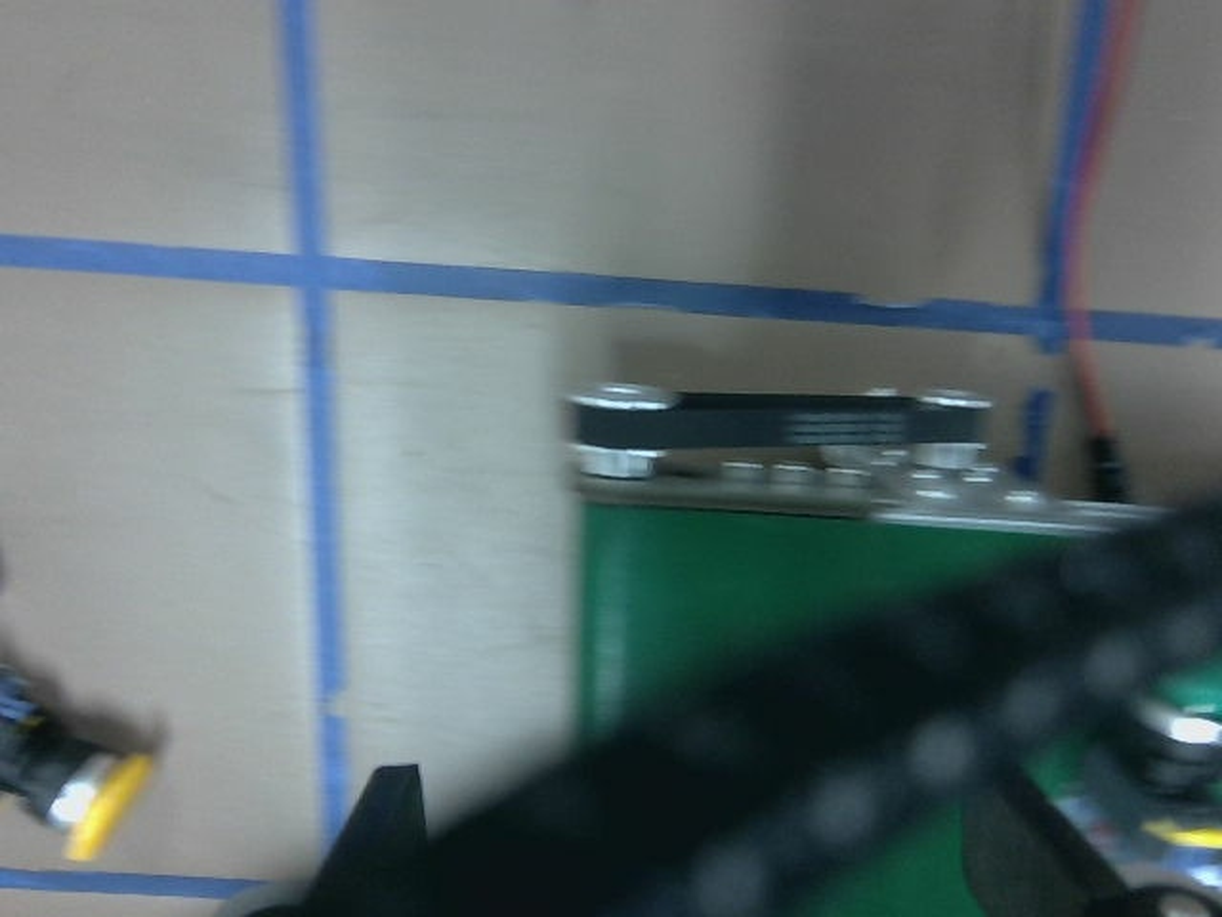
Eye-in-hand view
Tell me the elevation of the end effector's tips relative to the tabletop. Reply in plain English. The drop is 6.0 inches.
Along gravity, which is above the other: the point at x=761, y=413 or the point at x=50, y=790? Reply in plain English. The point at x=761, y=413 is higher.
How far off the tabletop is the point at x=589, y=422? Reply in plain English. Its height is 2.8 inches.
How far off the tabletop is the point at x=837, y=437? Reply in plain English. It's 2.1 inches up.
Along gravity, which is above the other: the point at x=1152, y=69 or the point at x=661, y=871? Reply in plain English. The point at x=661, y=871 is higher.
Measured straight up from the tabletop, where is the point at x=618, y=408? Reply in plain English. It's 2.7 inches up.
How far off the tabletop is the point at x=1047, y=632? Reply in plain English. It's 5.3 inches up.
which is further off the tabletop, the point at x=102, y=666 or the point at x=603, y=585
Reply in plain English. The point at x=603, y=585 is higher.
